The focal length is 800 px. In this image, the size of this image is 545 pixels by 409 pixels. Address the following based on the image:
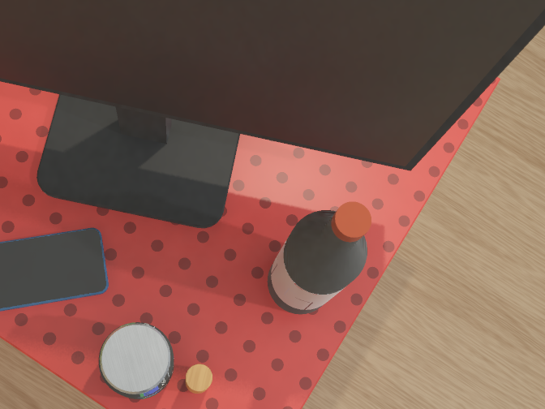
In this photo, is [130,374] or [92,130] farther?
[92,130]

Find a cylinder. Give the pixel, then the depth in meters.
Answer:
(198, 378), 0.823 meters

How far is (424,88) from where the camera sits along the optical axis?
662 millimetres

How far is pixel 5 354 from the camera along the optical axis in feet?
5.292

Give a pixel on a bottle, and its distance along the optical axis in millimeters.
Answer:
[319,258], 713 millimeters

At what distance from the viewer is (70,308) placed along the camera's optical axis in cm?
89.5

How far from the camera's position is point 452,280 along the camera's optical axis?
175.8 cm

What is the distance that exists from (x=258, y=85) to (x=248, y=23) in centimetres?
11.1

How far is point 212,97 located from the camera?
76.3 centimetres

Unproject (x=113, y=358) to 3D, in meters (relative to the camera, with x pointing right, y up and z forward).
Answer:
(-0.158, -0.153, 0.794)

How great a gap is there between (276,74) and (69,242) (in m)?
0.356

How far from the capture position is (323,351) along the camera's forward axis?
91.4cm

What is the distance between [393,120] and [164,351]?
322 millimetres

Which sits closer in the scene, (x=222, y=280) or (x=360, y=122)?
(x=360, y=122)

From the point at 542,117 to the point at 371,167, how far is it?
105.8 cm

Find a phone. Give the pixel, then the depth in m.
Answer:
(32, 271), 0.893 m

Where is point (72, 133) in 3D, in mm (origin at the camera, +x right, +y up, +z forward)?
(-235, 83, 938)

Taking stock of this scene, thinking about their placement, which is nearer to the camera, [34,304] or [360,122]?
[360,122]

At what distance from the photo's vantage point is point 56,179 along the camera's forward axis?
92.2 cm

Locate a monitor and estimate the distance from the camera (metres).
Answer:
[225, 80], 0.720 metres

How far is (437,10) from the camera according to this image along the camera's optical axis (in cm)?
54.5
